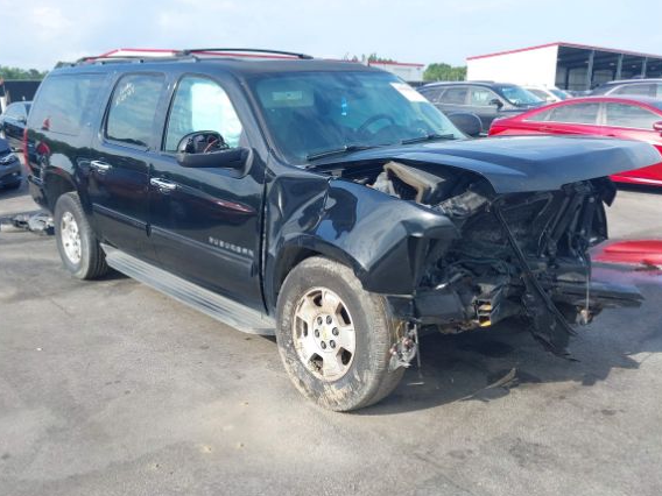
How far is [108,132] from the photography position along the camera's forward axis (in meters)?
5.38

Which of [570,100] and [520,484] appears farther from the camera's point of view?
[570,100]

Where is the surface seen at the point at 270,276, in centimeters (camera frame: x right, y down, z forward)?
(-36, 17, 395)

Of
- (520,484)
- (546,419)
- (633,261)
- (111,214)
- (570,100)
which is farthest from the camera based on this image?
(570,100)

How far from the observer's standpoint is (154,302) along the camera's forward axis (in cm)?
567

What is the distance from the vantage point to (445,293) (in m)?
3.38

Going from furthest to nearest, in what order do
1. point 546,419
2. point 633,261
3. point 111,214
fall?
point 633,261
point 111,214
point 546,419

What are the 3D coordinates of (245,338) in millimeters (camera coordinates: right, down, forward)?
(-621, 655, 4807)

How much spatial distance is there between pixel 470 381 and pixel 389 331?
3.24 ft

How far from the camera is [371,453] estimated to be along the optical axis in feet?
10.8

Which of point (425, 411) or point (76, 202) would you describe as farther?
point (76, 202)

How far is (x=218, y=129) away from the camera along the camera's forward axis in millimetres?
4399

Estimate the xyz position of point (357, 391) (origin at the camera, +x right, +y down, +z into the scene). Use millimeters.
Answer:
(138, 761, 3508)

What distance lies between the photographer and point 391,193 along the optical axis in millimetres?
3499

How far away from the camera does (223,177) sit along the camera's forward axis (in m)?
4.19

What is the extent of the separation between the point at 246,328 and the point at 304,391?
565 mm

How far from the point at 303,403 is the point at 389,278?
1.08 metres

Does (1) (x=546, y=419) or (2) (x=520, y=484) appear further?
(1) (x=546, y=419)

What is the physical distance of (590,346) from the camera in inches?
179

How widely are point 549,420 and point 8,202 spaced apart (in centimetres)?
976

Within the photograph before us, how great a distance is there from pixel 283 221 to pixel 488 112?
12247 millimetres

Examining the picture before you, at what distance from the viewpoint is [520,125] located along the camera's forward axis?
11828 mm

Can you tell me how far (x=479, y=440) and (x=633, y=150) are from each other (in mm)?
1979
